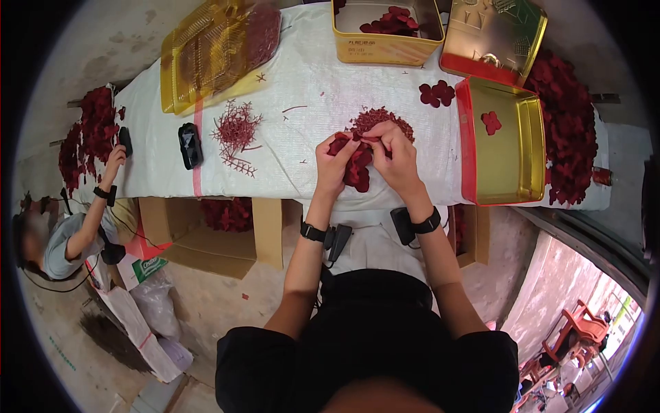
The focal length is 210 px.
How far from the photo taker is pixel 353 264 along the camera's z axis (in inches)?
16.74

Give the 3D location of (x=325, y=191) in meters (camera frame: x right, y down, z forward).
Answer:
(-0.019, -0.032, 0.367)

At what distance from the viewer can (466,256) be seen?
809 mm

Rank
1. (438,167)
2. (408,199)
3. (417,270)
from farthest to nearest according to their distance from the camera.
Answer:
(417,270) → (438,167) → (408,199)

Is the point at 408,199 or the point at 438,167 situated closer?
the point at 408,199

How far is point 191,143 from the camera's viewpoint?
1.270ft

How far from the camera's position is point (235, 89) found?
0.373 m

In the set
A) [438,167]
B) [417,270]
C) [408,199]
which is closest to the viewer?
[408,199]

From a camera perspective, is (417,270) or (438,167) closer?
(438,167)

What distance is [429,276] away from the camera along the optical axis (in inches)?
14.95

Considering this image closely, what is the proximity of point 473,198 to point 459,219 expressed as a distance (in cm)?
53.1

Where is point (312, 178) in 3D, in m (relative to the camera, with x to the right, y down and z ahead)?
(-0.045, -0.060, 0.412)

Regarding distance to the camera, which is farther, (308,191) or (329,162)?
(308,191)

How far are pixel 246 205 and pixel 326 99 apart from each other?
2.367ft

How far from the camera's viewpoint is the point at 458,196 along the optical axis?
40.2cm

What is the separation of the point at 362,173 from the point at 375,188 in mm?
72

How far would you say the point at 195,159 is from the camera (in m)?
0.402

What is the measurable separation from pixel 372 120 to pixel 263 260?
579 millimetres

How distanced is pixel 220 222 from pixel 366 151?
866 millimetres

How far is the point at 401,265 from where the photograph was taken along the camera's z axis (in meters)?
0.427

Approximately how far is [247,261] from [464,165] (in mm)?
752

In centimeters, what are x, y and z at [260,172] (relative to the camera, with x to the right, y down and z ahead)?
(-15.7, -7.6, 41.5)

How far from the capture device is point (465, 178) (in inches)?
14.71
